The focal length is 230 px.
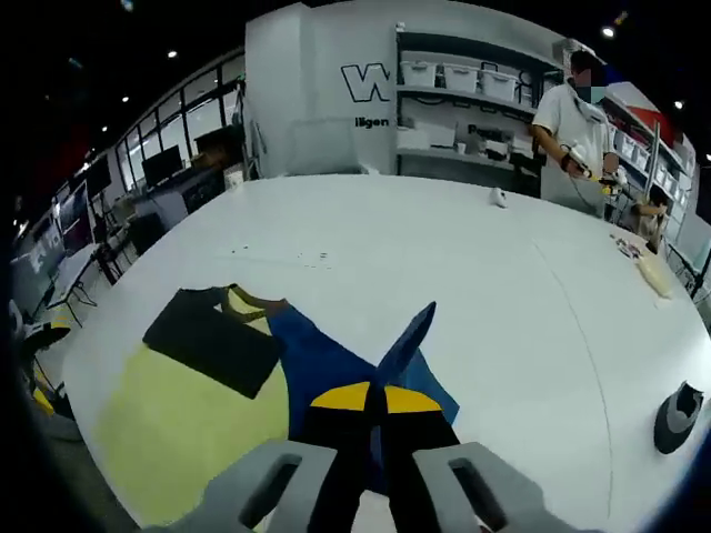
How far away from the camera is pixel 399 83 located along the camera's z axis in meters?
1.44

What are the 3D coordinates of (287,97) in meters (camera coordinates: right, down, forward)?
(-0.843, -1.885, 1.816)

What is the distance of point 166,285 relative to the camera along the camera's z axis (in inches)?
15.74

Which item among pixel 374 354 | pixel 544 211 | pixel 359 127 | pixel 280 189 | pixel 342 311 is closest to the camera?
pixel 374 354

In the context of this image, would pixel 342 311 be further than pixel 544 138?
No

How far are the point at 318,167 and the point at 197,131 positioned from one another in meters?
3.35

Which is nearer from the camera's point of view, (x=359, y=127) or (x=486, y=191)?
(x=486, y=191)

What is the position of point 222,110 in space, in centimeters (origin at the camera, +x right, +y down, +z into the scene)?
(-221.9, -254.7, 238.3)

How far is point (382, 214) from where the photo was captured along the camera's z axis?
59.1 cm

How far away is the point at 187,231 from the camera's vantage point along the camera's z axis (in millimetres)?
618

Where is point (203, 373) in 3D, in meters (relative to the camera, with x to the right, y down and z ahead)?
(-0.228, 0.136, 0.246)

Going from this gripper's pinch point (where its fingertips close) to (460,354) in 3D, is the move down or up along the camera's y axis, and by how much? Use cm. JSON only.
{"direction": "down", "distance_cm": 4.7}

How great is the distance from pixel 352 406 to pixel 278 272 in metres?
0.38

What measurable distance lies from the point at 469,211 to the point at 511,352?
459 millimetres

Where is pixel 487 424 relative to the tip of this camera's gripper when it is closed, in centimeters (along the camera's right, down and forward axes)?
(12.3, 11.1, 7.0)

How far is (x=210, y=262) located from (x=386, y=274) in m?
0.41

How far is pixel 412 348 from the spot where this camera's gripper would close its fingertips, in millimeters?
20

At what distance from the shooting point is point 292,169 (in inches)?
52.96

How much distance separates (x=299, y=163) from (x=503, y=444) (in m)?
1.58

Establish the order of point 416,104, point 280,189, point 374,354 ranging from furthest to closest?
1. point 416,104
2. point 280,189
3. point 374,354

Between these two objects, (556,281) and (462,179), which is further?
(462,179)

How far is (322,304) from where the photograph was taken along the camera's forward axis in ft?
1.16

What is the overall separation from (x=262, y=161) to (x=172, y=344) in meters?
2.57

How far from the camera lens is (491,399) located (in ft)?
0.72

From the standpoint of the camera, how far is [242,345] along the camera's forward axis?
0.28 metres

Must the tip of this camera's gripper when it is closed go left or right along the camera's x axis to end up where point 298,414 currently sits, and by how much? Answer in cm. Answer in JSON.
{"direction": "left", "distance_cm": 8.7}

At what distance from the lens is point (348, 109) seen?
6.720 ft
